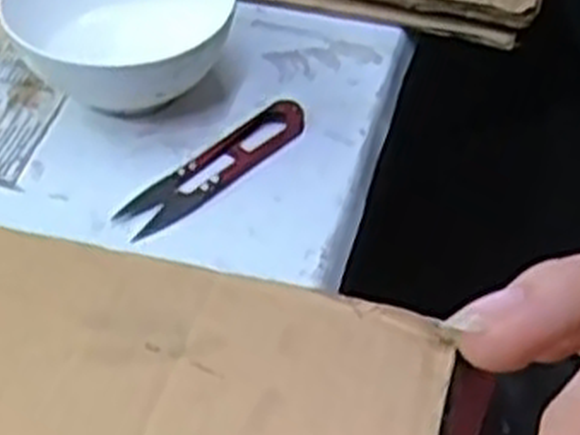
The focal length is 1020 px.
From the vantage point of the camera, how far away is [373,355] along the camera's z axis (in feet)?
1.222

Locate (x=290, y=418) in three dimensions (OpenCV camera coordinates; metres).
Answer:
(0.000, 0.069, 0.352)

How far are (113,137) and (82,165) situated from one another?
0.026m

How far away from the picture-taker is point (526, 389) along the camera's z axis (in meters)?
1.081

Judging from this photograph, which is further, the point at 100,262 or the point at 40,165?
the point at 40,165

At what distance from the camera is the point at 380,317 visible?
0.386 metres

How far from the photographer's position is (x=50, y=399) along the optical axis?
1.185 feet

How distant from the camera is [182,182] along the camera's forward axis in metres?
0.521

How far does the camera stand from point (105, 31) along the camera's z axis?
1.968 ft

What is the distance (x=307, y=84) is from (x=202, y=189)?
0.106m

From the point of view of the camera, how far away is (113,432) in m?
0.352

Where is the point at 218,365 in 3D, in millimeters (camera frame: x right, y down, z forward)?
(-26, 53, 373)

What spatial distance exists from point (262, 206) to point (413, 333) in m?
0.150

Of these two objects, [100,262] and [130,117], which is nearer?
[100,262]

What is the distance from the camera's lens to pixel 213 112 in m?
0.565

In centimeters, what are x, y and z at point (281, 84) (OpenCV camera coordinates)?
(-0.5, -7.6, 58.5)

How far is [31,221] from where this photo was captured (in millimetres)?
515

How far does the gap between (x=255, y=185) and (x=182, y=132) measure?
5.8 centimetres

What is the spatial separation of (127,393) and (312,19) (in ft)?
1.056

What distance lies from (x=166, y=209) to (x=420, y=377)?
189 millimetres
